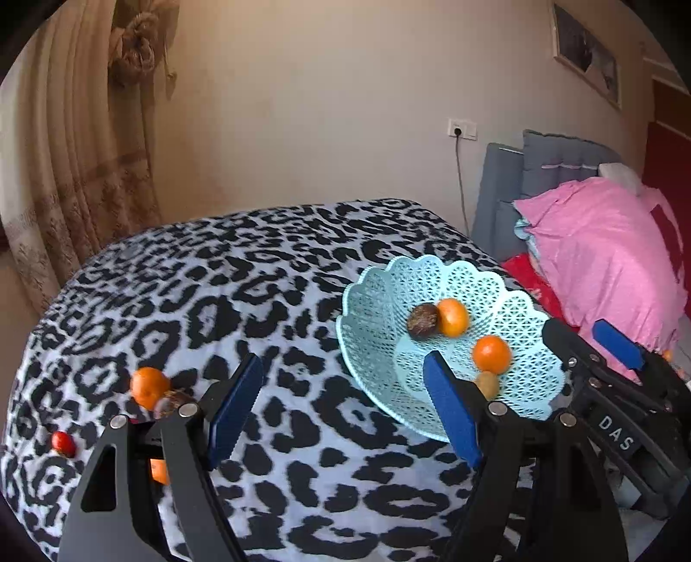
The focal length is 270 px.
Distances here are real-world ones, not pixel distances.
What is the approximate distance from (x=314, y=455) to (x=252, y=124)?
47.33 inches

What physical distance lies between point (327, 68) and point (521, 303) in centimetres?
115.9

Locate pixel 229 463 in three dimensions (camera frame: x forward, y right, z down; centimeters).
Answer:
(15.8, -8.7, 13.7)

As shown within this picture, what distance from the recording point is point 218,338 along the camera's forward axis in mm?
253

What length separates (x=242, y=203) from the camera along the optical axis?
1158 millimetres

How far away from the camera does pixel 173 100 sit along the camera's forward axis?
0.801 meters

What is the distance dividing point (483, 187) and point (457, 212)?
210mm

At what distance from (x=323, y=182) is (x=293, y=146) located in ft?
0.719

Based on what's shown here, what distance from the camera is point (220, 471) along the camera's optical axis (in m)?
0.151

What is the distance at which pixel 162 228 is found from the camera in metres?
0.445

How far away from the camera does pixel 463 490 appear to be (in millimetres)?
141

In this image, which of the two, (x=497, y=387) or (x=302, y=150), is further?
(x=302, y=150)

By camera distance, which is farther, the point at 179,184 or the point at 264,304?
the point at 179,184

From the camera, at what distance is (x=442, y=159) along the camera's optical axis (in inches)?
45.68

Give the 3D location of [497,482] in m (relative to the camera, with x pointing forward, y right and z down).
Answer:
(0.042, 0.037, 0.047)

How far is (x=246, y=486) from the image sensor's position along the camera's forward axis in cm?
14.5

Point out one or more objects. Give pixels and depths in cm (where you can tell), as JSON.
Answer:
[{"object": "small red fruit", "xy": [64, 442]}, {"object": "dark fruit", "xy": [171, 402], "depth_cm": 16.5}, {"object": "light blue lattice basket", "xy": [376, 303], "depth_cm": 26.7}, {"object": "leopard-print blanket", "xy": [216, 294], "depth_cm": 30.0}]
